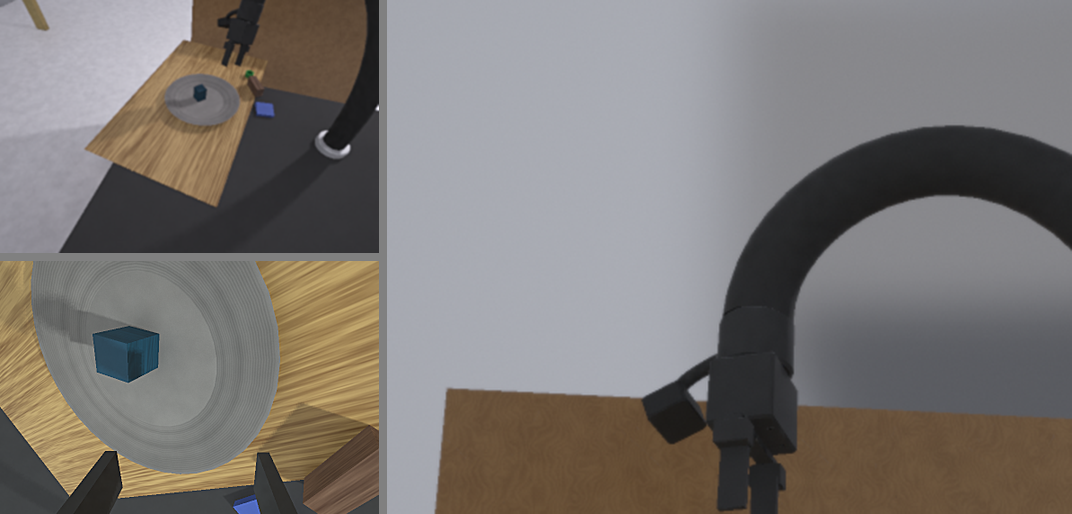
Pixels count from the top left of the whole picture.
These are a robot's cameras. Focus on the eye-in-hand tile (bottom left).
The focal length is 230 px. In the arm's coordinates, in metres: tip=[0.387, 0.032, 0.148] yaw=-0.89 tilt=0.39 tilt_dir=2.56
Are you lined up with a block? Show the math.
Block: pixel (126, 353)
Where the gripper would land: (239, 394)
Offset right in the image: about -0.083 m
Offset up in the image: about 0.037 m
Image right, in the arm's axes = (cos(yaw), sin(yaw)) = (cos(-0.89), sin(-0.89)) = (0.629, -0.777)
Image up, in the arm's axes = (-sin(yaw), cos(yaw)) = (0.777, 0.629)
Move = offset right * image right + offset up * image up = -0.083 * (0.629, -0.777) + 0.037 * (0.777, 0.629) = (-0.023, 0.088) m
Target = tip + move = (0.387, 0.032) + (-0.023, 0.088) = (0.364, 0.120) m
Length of the move = sqrt((-0.023)^2 + 0.088^2) = 0.091 m
Lined up (within 0.02 m)? 0.091 >= 0.02, so no
